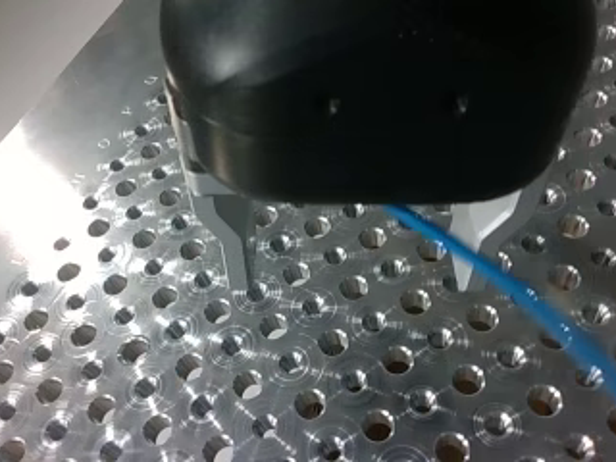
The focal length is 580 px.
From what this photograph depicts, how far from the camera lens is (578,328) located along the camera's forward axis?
16.7cm

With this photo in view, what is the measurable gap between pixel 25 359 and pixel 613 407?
17.8cm

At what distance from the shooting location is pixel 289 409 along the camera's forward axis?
6.59 inches

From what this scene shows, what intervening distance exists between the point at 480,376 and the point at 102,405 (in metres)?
0.11

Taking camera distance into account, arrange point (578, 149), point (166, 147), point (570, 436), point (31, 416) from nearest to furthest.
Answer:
point (570, 436) → point (31, 416) → point (578, 149) → point (166, 147)

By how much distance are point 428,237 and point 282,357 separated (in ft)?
0.21

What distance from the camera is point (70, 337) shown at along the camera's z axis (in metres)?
0.20

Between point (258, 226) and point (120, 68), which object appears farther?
point (120, 68)

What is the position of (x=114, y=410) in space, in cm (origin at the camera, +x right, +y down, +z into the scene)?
(-5.8, 5.4, 17.6)

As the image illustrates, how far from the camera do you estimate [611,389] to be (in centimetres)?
15.6

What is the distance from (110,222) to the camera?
222 mm

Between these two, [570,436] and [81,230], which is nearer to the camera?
[570,436]

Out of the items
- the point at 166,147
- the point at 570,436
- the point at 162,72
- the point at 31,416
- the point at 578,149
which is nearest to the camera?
the point at 570,436

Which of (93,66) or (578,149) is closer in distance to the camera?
(578,149)

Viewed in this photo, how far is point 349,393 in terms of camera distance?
167 mm

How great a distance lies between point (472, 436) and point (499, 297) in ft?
0.14

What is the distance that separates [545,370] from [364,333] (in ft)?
0.17

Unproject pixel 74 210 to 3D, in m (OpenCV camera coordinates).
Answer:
(-0.091, -0.008, 0.229)

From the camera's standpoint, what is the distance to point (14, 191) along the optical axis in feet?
0.79

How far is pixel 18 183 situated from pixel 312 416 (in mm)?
161

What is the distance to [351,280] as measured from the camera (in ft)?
0.62

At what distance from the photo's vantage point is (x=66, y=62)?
0.30 metres

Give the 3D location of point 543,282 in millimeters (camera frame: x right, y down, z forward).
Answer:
(72, 16, 178)
